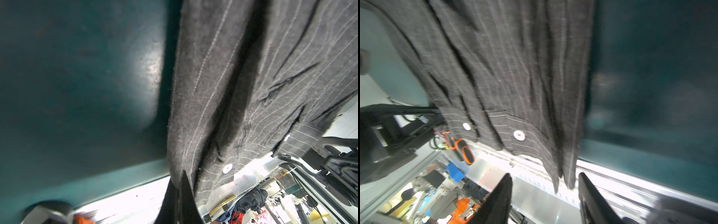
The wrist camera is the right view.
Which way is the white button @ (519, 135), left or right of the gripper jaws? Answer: left
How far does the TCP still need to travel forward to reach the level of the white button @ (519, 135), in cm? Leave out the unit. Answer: 5.3
